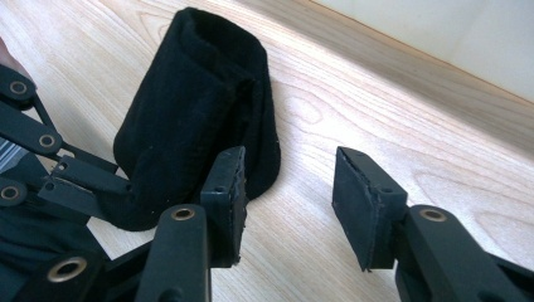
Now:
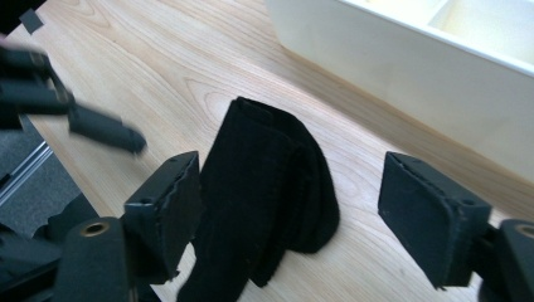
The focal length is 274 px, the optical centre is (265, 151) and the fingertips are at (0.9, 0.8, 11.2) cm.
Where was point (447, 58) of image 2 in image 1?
out of view
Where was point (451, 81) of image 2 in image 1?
out of view
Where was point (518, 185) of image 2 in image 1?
[501, 101]
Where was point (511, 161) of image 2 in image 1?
[494, 68]
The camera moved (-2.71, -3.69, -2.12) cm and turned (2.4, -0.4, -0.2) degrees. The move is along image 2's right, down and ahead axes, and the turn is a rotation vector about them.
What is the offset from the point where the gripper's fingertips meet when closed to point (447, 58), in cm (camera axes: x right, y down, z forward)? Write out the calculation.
In image 1: out of view, so can't triangulate
Depth: about 11.7 cm
Right of the camera = (x - centre x) * depth / focal length = (447 - 265) * 11.7 / 274 = 7.8 cm
Down from the camera = (y - centre y) * depth / focal length = (58 - 151) * 11.7 / 274 = -4.0 cm
From the fingertips = (right, down, depth) - fingertips = (7.8, -4.0, 11.7) - (0.9, 0.8, 11.2) = (6.9, -4.8, 0.5) cm
Between the fingers? no
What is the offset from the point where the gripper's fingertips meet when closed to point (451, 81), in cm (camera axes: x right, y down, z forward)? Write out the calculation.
In image 1: out of view, so can't triangulate
Depth: about 12.5 cm
Right of the camera: about 8.6 cm
Down from the camera: about -3.3 cm
From the fingertips = (right, down, depth) - fingertips = (8.6, -3.3, 12.5) - (0.9, 0.8, 11.2) = (7.7, -4.1, 1.3) cm
Between the fingers? no
